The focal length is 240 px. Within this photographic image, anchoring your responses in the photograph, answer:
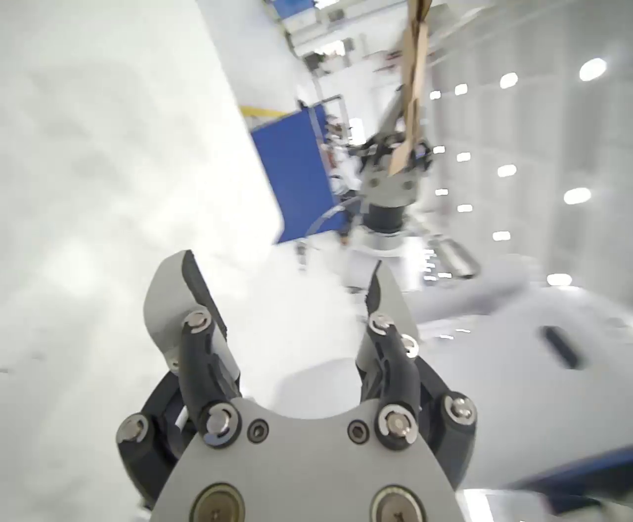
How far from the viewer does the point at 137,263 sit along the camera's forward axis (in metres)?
0.246

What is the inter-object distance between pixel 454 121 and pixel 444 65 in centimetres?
145.9

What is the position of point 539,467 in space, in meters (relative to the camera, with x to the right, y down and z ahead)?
(0.279, 0.242, 0.248)

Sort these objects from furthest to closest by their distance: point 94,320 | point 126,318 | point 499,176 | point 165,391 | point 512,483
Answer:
point 499,176 > point 512,483 > point 126,318 > point 94,320 > point 165,391

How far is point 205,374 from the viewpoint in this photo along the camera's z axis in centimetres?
7.2

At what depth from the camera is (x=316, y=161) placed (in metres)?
1.148

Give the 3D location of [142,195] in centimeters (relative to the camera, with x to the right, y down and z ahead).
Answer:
(-19.5, -8.4, 26.9)

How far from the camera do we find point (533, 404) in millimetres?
272

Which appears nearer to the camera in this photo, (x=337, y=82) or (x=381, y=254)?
(x=381, y=254)

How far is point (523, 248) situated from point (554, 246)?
718mm

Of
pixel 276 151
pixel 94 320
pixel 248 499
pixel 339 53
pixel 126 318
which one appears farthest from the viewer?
pixel 339 53

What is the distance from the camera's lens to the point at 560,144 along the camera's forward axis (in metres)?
3.516

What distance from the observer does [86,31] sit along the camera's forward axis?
224 millimetres

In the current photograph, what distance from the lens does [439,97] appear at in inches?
245.98

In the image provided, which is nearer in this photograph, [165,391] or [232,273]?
[165,391]

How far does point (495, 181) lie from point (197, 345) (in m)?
6.985

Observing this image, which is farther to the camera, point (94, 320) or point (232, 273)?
point (232, 273)

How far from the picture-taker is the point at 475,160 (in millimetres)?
5669

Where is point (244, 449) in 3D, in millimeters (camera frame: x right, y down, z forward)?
(-15, 44, 55)

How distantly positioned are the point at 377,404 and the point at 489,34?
7.166m

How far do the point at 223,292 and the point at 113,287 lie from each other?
0.168 metres

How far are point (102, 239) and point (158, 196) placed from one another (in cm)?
9.9

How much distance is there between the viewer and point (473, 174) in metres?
5.868
